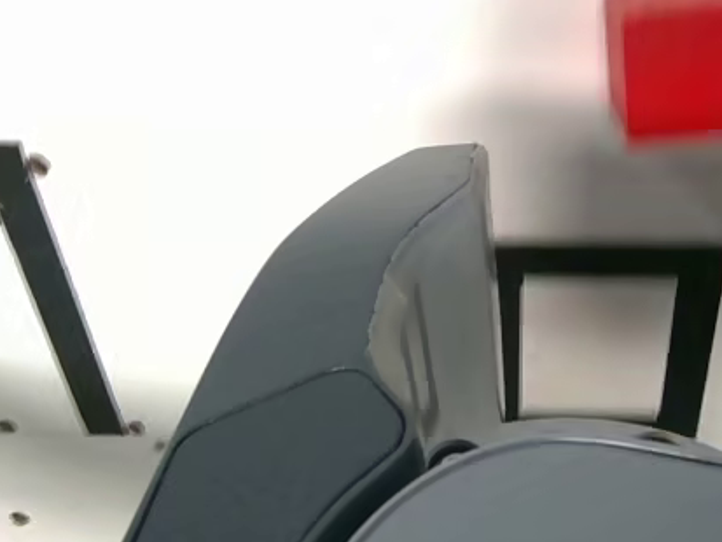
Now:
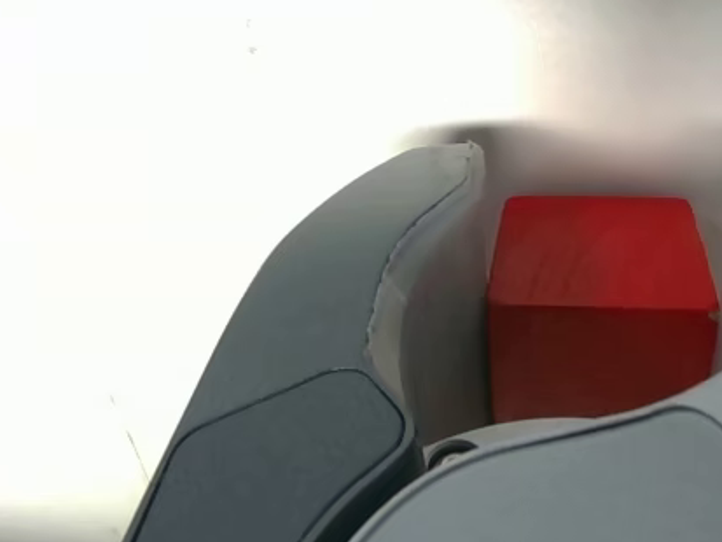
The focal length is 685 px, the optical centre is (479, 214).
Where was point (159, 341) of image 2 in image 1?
[317, 126]
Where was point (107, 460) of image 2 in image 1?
[248, 254]
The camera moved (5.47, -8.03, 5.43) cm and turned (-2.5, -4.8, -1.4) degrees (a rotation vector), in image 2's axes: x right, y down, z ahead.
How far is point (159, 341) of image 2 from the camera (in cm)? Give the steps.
Same point in image 1: (317, 126)
Lens distortion: small
Without the rotation = (317, 126) rotated by (2.5, 4.8, 1.4) degrees = (378, 94)
Disparity in y = 94 − 341 = -247 px
Pixels from centre = 94 − 214 = -120 px
Depth = (focal length × move down − pixels from centre × move ahead) ÷ disparity = (685 × (-8.03) − (-120) × 5.43) ÷ (-247) = (-5500.55 − (-651.6)) ÷ (-247) = -4848.95 ÷ (-247) = 19.6 cm
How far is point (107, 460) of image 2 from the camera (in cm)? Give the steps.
Same point in image 1: (248, 254)
Lens distortion: small
Without the rotation = (248, 254) rotated by (2.5, 4.8, 1.4) degrees = (310, 219)
Disparity in y = 219 − 460 = -241 px
Pixels from centre = 219 − 214 = 5 px
Depth = (focal length × move down − pixels from centre × move ahead) ÷ disparity = (685 × (-8.03) − 5 × 5.43) ÷ (-241) = (-5500.55 − 27.15) ÷ (-241) = -5527.7 ÷ (-241) = 22.9 cm
